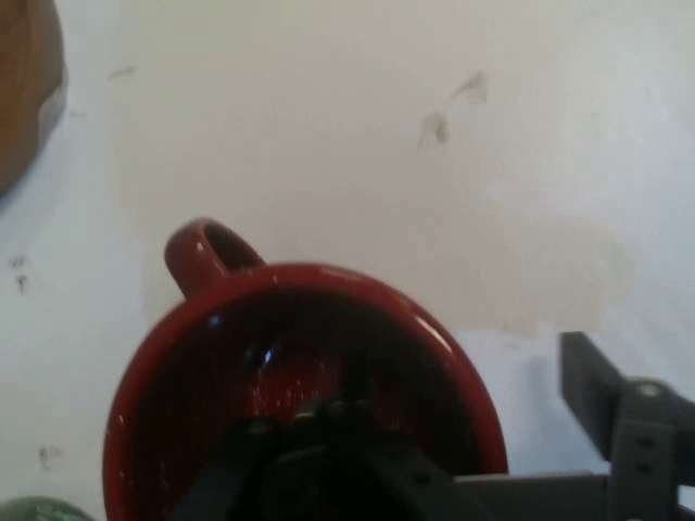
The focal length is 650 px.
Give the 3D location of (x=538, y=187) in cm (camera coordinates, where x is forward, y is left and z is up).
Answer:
(24.0, -6.9, 2.6)

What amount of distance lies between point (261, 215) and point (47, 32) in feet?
0.373

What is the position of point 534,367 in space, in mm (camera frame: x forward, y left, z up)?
(236, -67, -39)

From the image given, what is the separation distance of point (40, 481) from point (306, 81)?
7.59 inches

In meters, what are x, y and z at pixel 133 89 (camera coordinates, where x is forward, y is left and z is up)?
(0.271, 0.088, 0.070)

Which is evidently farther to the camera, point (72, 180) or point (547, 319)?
point (72, 180)

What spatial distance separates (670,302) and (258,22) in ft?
0.611

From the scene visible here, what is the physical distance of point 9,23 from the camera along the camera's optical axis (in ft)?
0.807

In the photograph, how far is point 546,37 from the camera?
9.55 inches

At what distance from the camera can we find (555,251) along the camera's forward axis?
237 mm

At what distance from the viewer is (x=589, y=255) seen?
235 mm

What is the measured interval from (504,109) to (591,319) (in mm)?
83

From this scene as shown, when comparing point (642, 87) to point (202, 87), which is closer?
point (642, 87)

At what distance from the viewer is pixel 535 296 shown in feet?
0.779

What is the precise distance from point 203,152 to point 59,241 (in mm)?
71

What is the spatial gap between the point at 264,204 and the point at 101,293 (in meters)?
0.076

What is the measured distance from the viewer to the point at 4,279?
0.276 metres

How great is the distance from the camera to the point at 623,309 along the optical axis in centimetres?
23.2

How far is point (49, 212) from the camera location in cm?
27.4

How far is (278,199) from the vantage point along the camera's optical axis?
25.7 cm
